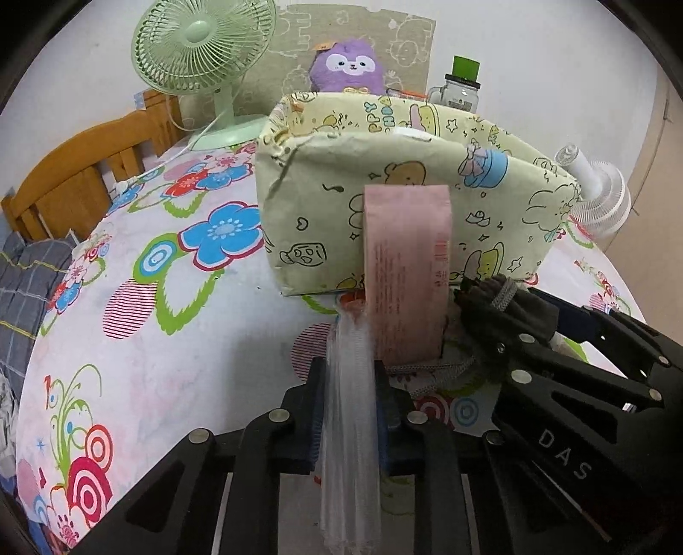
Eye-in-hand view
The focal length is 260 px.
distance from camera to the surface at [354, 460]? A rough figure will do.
3 inches
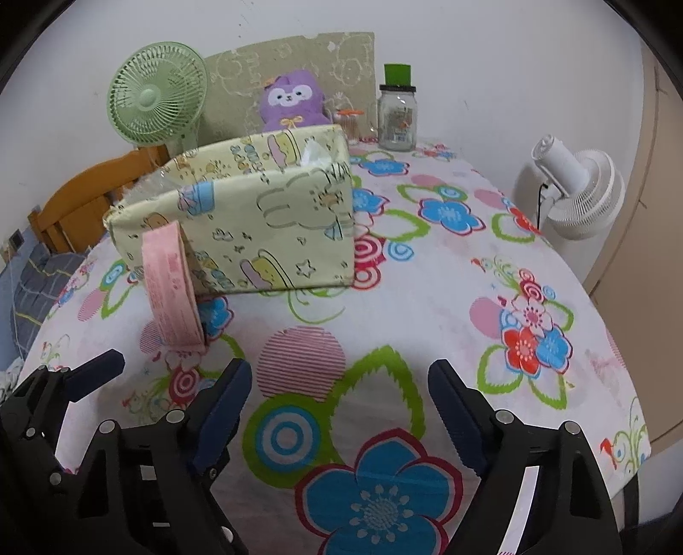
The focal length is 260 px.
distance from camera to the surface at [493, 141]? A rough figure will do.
21 inches
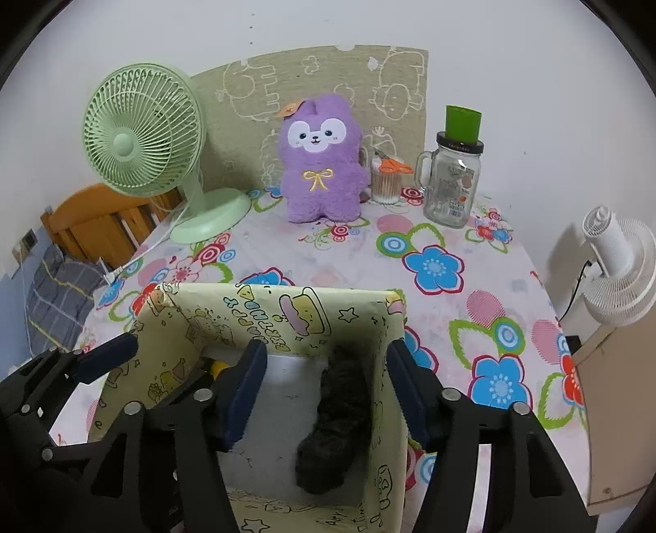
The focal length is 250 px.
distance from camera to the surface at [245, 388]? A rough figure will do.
3 inches
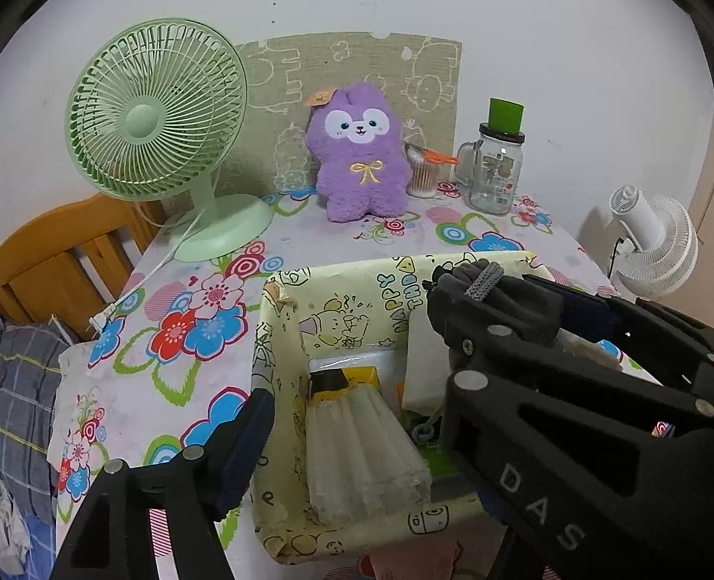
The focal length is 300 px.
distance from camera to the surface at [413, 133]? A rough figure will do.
18 inches
